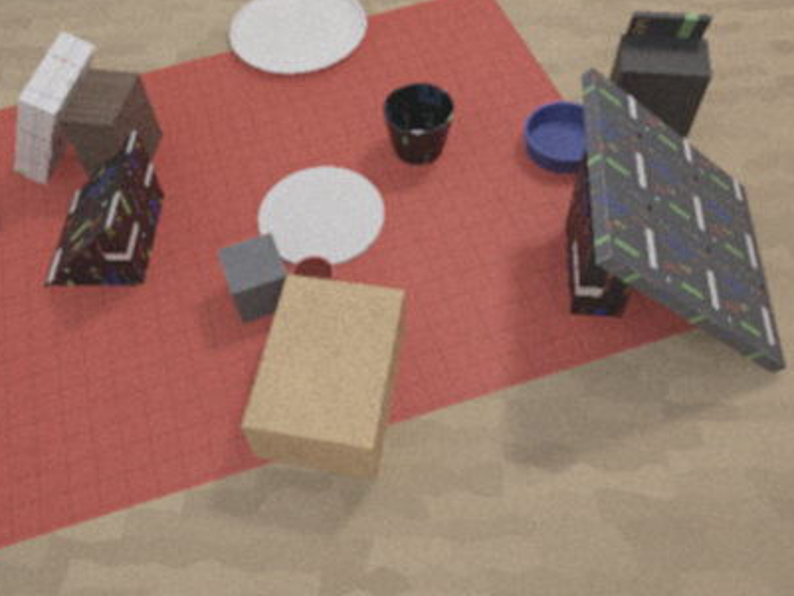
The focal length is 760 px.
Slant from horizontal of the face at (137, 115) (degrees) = 90
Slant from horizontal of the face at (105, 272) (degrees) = 90
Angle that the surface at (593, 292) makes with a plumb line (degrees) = 0
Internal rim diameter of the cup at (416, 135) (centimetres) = 6
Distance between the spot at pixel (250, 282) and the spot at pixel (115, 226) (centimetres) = 10
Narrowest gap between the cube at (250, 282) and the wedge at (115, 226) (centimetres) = 7
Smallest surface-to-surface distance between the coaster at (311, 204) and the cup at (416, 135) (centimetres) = 4
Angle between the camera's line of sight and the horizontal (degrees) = 58
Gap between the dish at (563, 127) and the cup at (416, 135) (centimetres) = 6
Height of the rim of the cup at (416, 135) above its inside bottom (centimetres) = 5
